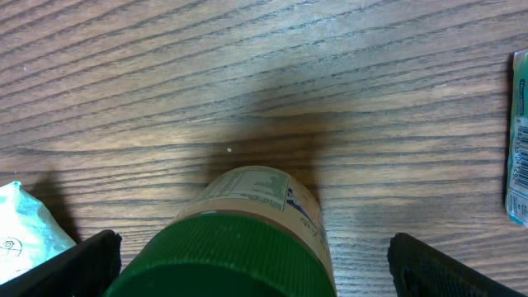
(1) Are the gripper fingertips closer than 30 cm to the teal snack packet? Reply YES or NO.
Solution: YES
